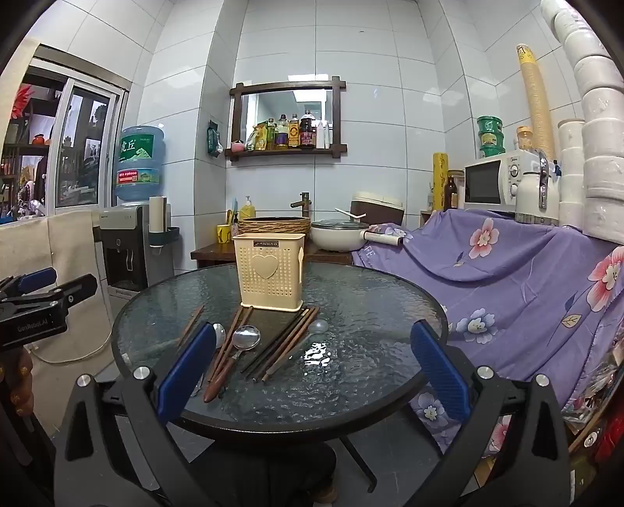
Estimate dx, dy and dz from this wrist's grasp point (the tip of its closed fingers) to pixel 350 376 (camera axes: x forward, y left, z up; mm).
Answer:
(165, -53, -134)

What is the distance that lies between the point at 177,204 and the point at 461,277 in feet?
4.477

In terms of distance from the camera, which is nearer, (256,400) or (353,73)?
(256,400)

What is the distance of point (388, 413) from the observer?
0.770 ft

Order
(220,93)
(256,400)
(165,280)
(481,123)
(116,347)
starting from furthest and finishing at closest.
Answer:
(220,93) → (481,123) → (165,280) → (116,347) → (256,400)

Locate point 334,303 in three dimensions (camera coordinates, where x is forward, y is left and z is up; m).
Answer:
(0.545, -0.053, -0.119)

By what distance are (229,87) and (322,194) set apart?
104.1cm

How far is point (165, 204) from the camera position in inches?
38.16

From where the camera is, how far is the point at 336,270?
83.6 centimetres

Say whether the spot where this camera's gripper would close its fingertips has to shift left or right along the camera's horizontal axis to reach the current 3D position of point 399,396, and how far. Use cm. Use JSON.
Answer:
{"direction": "right", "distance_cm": 10.8}

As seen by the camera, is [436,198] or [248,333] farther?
[436,198]

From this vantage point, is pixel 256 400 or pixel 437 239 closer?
pixel 256 400

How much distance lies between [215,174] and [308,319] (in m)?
1.243

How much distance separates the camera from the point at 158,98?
1025 mm

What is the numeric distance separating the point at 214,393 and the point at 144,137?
1203 mm

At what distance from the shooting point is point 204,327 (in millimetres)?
99

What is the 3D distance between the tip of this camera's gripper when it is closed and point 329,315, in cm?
37.0

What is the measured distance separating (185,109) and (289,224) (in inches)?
35.69

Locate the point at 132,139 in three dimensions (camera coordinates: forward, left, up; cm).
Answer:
(83.6, 88.1, 55.6)

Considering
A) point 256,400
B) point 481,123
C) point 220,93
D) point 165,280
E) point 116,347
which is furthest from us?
point 220,93

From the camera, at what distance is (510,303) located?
1.624 feet

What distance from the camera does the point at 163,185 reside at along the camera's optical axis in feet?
3.695

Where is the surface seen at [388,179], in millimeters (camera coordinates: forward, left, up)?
(1435, -494, 462)

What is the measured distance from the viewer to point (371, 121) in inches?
53.79

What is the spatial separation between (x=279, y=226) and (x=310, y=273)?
0.383 m

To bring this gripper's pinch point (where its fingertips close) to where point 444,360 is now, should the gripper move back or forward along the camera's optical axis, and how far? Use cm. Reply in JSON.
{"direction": "back", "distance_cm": 5.2}

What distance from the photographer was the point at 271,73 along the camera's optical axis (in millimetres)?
1337
